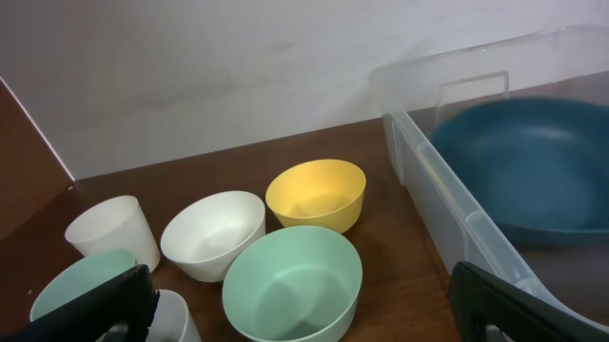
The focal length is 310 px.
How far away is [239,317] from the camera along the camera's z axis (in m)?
0.254

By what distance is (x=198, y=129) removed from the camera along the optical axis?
628 millimetres

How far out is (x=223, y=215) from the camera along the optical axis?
0.395 meters

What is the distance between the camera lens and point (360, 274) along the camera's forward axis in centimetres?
24.5

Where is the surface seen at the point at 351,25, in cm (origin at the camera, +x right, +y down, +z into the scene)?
(8.0, -25.5, 53.4)

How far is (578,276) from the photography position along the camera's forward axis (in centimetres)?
25.0

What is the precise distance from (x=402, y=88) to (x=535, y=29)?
0.328 meters

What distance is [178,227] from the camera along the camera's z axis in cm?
36.1

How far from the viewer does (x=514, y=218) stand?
314 millimetres

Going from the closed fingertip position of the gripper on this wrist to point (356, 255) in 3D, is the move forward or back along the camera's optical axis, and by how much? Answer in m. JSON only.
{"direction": "forward", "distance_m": 0.168}

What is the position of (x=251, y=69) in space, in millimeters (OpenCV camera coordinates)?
(-100, -189, 571)

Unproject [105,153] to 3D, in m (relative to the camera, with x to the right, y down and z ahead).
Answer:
(-0.429, -0.039, 0.656)

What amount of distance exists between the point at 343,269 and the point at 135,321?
8.72 inches

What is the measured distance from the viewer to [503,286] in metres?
0.075

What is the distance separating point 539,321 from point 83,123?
0.765 m

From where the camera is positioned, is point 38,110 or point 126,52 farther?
point 38,110

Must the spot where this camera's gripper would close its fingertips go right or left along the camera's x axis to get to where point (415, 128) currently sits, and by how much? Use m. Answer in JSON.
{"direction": "right", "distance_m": 0.091}

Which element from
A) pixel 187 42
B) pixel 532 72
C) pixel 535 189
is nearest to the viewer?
pixel 535 189

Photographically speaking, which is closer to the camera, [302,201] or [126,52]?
[302,201]

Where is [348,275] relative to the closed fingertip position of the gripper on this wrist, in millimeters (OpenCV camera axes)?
(39, 60, 180)

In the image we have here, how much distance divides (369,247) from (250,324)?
0.142 meters

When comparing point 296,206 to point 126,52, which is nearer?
point 296,206

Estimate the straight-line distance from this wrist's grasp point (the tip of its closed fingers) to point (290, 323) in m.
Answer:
0.199

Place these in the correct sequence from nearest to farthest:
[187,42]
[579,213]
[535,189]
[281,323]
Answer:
1. [281,323]
2. [579,213]
3. [535,189]
4. [187,42]

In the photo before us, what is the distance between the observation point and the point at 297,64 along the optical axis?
56.6cm

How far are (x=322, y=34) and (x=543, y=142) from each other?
0.373 metres

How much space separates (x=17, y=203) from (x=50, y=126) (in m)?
0.165
